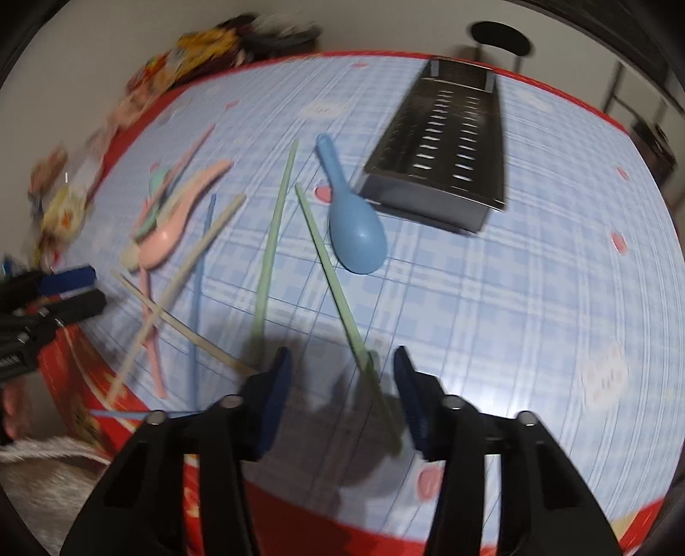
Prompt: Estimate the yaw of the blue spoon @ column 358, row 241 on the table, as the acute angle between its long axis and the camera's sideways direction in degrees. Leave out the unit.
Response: 71

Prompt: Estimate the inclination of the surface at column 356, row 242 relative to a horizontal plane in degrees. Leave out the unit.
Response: 27

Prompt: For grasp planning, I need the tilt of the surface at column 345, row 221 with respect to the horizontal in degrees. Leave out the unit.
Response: 21

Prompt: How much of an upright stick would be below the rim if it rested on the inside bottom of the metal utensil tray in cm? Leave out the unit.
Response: 4.0

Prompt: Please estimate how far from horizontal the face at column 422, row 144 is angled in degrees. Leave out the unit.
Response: 2

